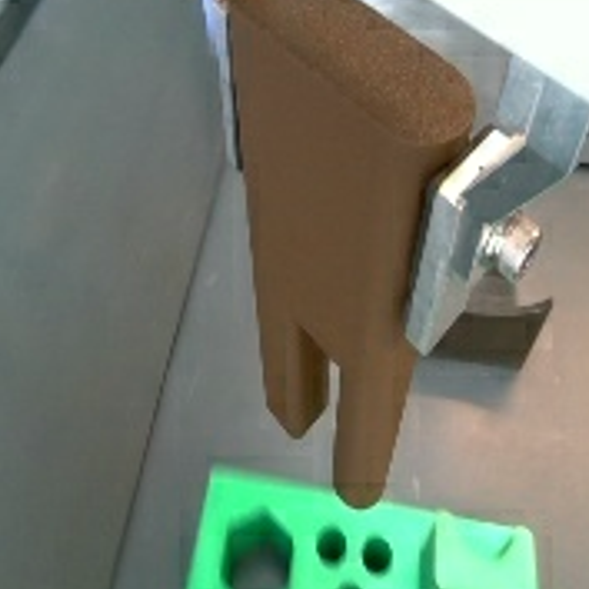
Prompt: Straight-line distance, the spot at <354, 121> to the spot at <450, 111>? Measure in cm.
Response: 2.0

Prompt: Of the spot at <554, 410> and the spot at <400, 158>, which has the smaller depth?
Response: spot at <400, 158>

Prompt: For this photo, is the spot at <234, 550> or the spot at <371, 201> closer to the camera?
Response: spot at <371, 201>

Prompt: Straight-line distance, the spot at <400, 158> to the spot at <554, 410>? Measure in cm.
Response: 42.3

Prompt: closer one? the spot at <81, 204> / the spot at <450, 111>
Response: spot at <450, 111>

Prompt: From this vantage point, how far off is the spot at <354, 121>? Measure in cm.
Response: 11.3

Prompt: So how far is the spot at <234, 550> from the spot at <81, 204>? Measure in cm.
Response: 25.1

